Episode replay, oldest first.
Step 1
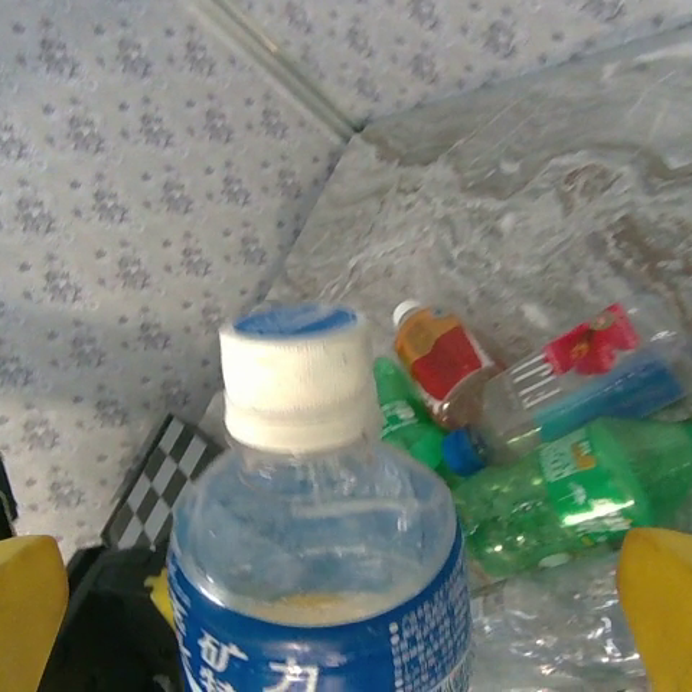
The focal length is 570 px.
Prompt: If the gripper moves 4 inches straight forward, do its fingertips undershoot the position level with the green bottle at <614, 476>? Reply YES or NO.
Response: YES

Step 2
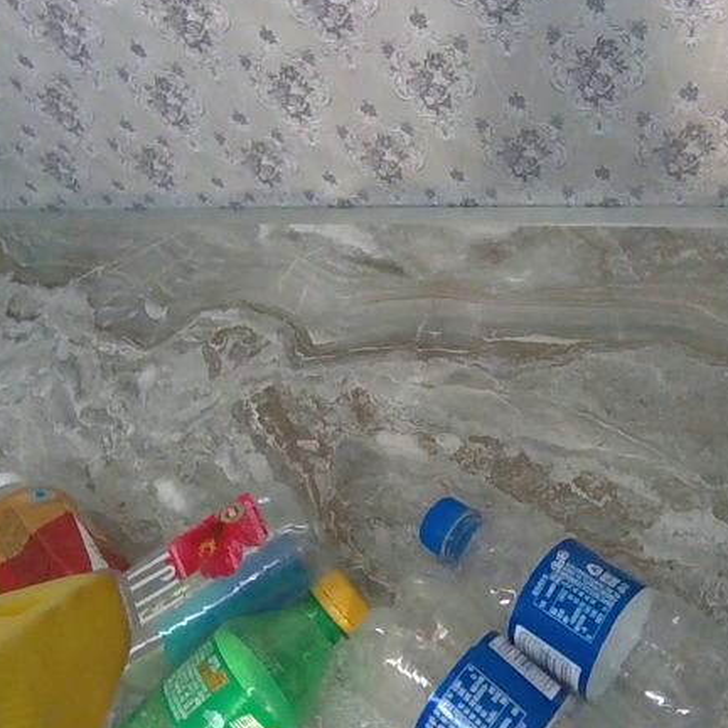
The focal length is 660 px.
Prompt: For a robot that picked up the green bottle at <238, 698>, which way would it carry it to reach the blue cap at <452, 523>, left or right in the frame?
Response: right

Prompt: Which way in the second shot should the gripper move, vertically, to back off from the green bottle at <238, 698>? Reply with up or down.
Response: up

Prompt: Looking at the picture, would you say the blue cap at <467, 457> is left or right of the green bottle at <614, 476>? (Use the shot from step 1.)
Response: left

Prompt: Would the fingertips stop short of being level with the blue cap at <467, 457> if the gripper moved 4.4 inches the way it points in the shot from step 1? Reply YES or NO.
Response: YES

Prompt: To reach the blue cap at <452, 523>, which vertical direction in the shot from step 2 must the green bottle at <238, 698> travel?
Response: up

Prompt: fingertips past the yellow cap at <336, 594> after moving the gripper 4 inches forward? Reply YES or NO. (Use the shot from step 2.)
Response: NO

